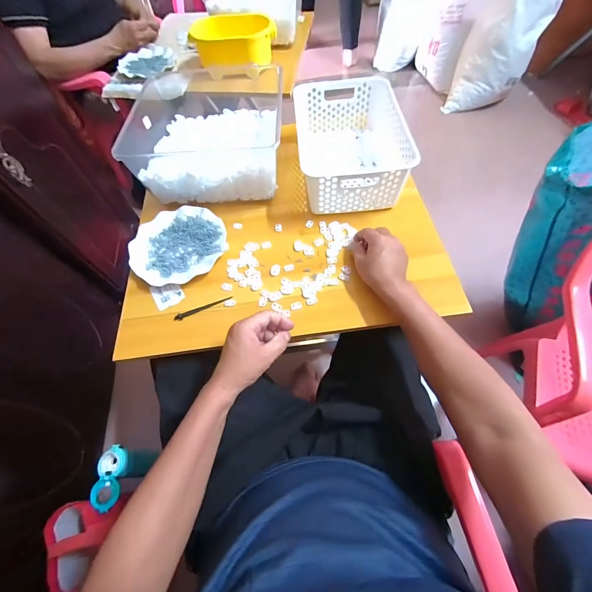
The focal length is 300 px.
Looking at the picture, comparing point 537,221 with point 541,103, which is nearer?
point 537,221

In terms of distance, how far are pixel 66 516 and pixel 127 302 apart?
0.512m

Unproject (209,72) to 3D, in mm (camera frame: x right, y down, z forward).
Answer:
(-261, -676, 902)

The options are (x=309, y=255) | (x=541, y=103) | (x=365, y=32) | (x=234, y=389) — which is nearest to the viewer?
(x=234, y=389)

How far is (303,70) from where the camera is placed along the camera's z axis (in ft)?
6.441

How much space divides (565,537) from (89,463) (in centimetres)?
94.9

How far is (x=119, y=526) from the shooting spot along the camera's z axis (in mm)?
304

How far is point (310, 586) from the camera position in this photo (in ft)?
0.783

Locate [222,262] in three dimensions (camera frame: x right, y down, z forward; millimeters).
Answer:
(-139, -63, 568)

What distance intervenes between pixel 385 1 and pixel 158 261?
6.713 ft

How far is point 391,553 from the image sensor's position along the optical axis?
0.273 meters

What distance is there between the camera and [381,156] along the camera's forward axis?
26.67 inches

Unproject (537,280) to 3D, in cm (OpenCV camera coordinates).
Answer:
(60.6, -3.8, 74.8)

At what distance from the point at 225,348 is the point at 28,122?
0.791 m

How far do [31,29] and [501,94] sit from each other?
192.8cm

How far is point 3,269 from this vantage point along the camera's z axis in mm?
663

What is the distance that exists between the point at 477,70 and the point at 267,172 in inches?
60.72

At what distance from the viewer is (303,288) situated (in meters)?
0.530

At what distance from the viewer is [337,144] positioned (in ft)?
2.365

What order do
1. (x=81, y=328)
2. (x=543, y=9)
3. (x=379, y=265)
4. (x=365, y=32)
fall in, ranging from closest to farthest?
1. (x=379, y=265)
2. (x=81, y=328)
3. (x=543, y=9)
4. (x=365, y=32)

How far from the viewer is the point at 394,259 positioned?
47.4cm

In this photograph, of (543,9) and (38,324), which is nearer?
(38,324)
